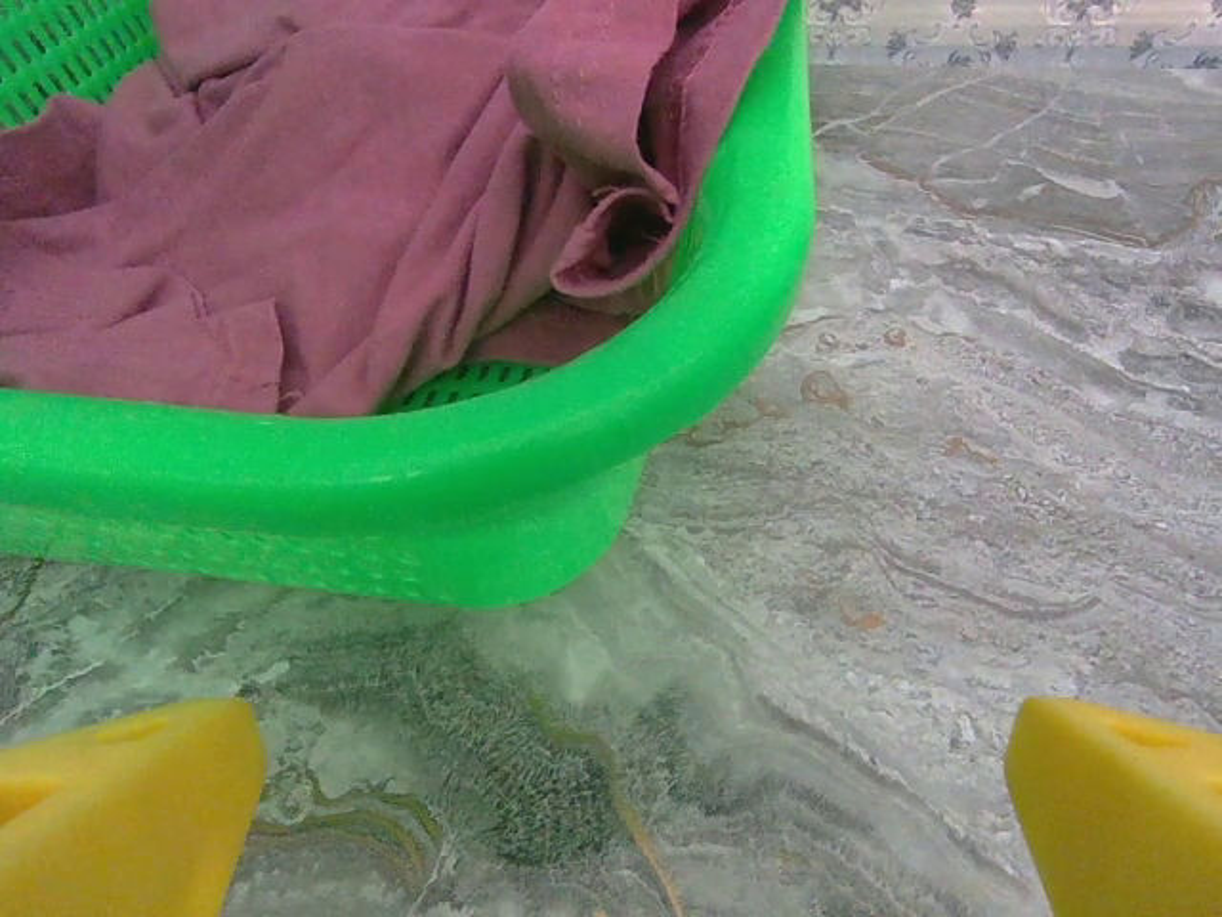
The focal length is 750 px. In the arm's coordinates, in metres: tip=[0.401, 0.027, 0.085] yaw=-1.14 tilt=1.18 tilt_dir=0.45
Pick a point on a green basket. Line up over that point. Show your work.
Green basket: pixel (422, 488)
Spot straight below the gripper: (645, 876)
Gap right in the image: about -0.023 m
Gap up in the image: about 0.019 m
Image right, in the arm's axes = (cos(yaw), sin(yaw)) = (cos(-1.14), sin(-1.14)) = (0.418, -0.909)
Image up, in the arm's axes = (-sin(yaw), cos(yaw)) = (0.909, 0.418)
Move = gap right * image right + gap up * image up = -0.023 * (0.418, -0.909) + 0.019 * (0.909, 0.418) = (0.008, 0.029) m
Goal = tip + move = (0.401, 0.027) + (0.008, 0.029) = (0.409, 0.056) m
Length of the move = sqrt(0.008^2 + 0.029^2) = 0.030 m
Lined up already (within 0.02 m)? 0.030 >= 0.02, so no
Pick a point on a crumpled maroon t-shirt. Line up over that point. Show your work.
Crumpled maroon t-shirt: pixel (365, 213)
Spot straight below the gripper: (645, 876)
Gap right in the image: about -0.076 m
Gap up in the image: about 0.159 m
Image right, in the arm's axes = (cos(yaw), sin(yaw)) = (cos(-1.14), sin(-1.14)) = (0.418, -0.909)
Image up, in the arm's axes = (-sin(yaw), cos(yaw)) = (0.909, 0.418)
Move = gap right * image right + gap up * image up = -0.076 * (0.418, -0.909) + 0.159 * (0.909, 0.418) = (0.113, 0.136) m
Goal = tip + move = (0.401, 0.027) + (0.113, 0.136) = (0.514, 0.163) m
Length of the move = sqrt(0.113^2 + 0.136^2) = 0.177 m
Lined up already (within 0.02 m)? 0.177 >= 0.02, so no
